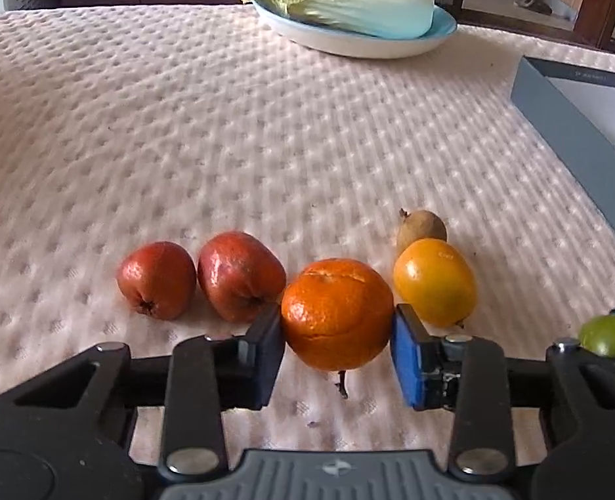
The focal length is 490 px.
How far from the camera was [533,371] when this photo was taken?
92 millimetres

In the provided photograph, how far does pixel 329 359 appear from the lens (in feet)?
0.472

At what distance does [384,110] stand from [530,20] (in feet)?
8.880

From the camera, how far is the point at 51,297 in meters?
0.195

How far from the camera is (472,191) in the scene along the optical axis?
281 mm

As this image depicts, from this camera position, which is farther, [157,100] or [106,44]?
[106,44]

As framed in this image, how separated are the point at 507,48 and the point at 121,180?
45.1cm

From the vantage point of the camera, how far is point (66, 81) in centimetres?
33.3

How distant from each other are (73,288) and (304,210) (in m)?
0.123

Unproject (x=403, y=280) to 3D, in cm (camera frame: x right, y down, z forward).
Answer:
(4.0, 1.3, 20.0)

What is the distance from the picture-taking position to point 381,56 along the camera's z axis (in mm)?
397

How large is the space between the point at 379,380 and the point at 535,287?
0.332ft

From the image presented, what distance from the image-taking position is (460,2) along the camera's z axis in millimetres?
2058

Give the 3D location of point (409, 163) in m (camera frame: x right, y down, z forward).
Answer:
(0.063, -0.053, 0.295)

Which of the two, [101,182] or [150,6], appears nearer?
[101,182]

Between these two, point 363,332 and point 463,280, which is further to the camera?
point 463,280

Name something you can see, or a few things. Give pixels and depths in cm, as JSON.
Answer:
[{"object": "counter", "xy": [142, 131], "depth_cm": 29.3}, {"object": "mandarin", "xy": [336, 312], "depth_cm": 14.2}]

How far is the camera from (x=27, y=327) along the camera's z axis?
0.596 ft
